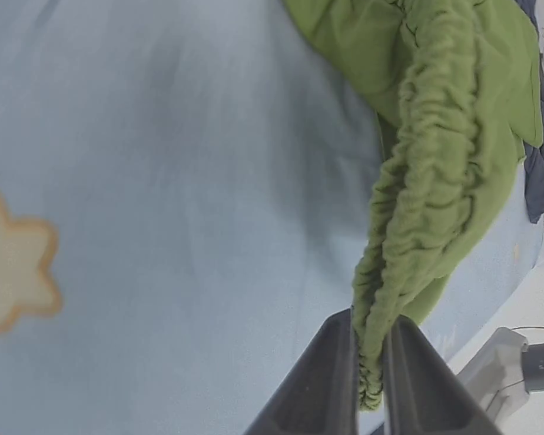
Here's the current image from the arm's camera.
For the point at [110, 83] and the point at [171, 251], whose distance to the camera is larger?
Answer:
the point at [171, 251]
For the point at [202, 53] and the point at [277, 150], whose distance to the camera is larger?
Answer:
the point at [277, 150]
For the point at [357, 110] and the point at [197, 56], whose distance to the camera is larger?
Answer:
the point at [357, 110]
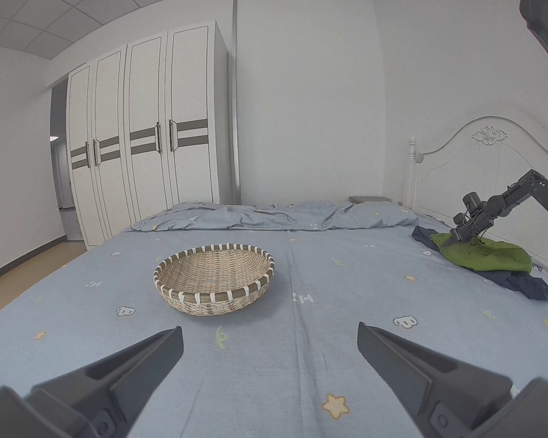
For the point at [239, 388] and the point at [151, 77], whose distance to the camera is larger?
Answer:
the point at [151, 77]
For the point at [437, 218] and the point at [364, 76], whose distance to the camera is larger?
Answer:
the point at [364, 76]
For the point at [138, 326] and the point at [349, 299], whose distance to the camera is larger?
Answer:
the point at [349, 299]
